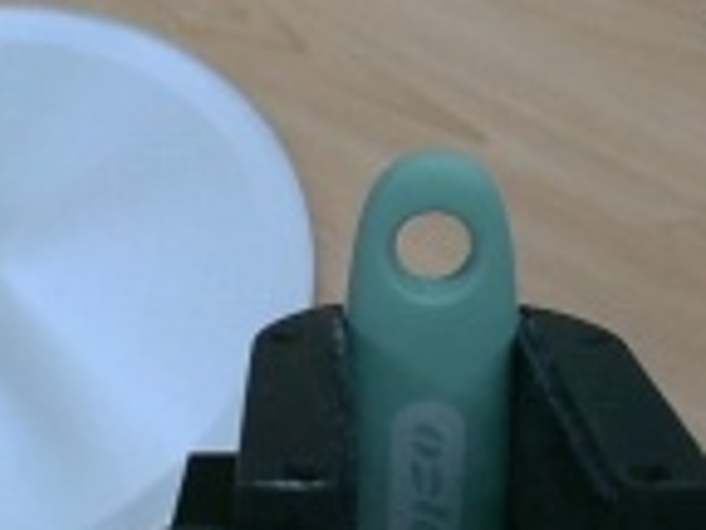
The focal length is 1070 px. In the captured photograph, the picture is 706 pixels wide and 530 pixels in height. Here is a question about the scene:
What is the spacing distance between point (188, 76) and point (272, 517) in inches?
11.48

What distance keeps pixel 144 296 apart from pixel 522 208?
12.1 centimetres

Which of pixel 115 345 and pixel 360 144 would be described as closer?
pixel 115 345

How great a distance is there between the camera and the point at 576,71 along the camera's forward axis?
37.3 centimetres

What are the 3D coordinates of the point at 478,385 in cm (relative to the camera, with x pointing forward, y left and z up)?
(10.0, -1.2, -1.1)

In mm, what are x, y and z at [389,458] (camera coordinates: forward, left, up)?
(104, -4, -19)

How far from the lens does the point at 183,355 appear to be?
29.5 centimetres

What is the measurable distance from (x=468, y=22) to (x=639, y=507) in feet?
1.074

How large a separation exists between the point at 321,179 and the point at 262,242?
3.8cm

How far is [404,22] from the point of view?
383 mm

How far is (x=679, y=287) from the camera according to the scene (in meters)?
0.325

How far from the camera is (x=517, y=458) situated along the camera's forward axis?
0.102m

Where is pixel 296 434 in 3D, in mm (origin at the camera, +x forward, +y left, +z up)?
(82, 4, -13)

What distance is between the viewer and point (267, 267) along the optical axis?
1.023 ft

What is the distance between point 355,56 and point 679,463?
30.9 cm

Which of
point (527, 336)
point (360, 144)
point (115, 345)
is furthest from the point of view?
point (360, 144)

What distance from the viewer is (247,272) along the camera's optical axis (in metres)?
0.310

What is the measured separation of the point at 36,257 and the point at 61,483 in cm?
7.1

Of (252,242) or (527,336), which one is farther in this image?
(252,242)

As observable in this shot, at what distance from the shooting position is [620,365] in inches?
3.67

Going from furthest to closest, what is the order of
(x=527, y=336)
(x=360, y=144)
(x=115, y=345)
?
(x=360, y=144) > (x=115, y=345) > (x=527, y=336)

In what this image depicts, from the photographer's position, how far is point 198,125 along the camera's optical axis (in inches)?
13.39
